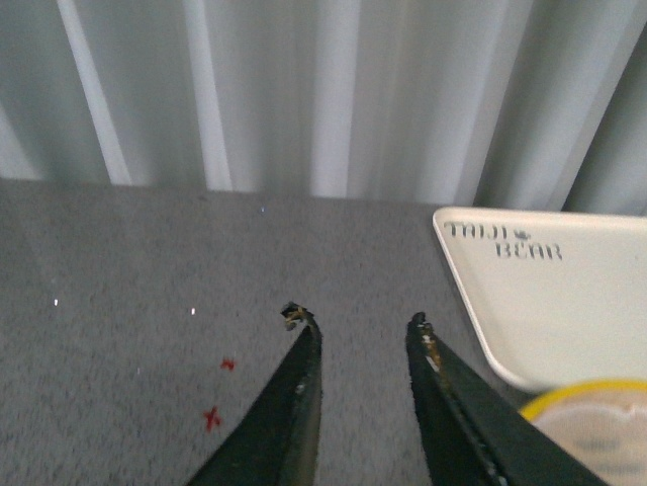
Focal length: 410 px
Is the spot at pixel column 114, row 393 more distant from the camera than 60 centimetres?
no
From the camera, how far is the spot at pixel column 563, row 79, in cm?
About 45.1 centimetres from the camera.
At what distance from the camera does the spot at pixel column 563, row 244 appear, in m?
Around 0.523 metres.
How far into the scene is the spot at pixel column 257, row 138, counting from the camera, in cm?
Estimated at 52.1 centimetres.
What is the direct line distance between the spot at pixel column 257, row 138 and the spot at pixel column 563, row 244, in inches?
I get 16.6 inches.
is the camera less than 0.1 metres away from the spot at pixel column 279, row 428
yes
